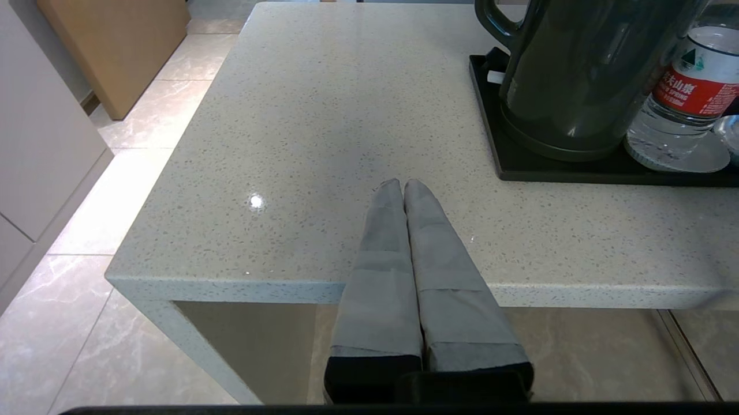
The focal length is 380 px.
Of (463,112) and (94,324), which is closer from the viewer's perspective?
(463,112)

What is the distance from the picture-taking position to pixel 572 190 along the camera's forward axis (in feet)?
1.254

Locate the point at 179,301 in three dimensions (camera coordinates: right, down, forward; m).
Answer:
(-0.182, 0.088, 0.362)

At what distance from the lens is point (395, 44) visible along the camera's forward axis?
1.924 ft

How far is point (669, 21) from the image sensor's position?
0.299 metres

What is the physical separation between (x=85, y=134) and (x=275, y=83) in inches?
59.29

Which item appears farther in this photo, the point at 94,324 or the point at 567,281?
the point at 94,324

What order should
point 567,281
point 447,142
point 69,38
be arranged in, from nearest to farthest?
1. point 567,281
2. point 447,142
3. point 69,38

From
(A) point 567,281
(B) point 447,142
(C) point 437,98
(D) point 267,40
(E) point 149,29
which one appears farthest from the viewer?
(E) point 149,29

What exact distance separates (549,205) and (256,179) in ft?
0.981

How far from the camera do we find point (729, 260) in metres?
0.326

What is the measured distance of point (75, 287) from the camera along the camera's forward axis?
131.3 centimetres

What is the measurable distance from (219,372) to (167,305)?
0.664 feet

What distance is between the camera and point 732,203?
0.368 meters

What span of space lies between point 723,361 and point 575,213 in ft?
3.998

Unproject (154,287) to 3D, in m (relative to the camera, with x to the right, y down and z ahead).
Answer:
(-0.186, 0.068, 0.327)

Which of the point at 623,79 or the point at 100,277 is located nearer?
the point at 623,79

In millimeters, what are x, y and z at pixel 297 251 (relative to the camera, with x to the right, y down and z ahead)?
(-63, 36, 335)

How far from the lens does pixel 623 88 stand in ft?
1.119

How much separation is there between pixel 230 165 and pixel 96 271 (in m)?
1.289

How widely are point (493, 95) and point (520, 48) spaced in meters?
0.088

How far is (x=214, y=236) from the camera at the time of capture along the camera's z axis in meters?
0.346

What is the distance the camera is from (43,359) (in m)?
1.153
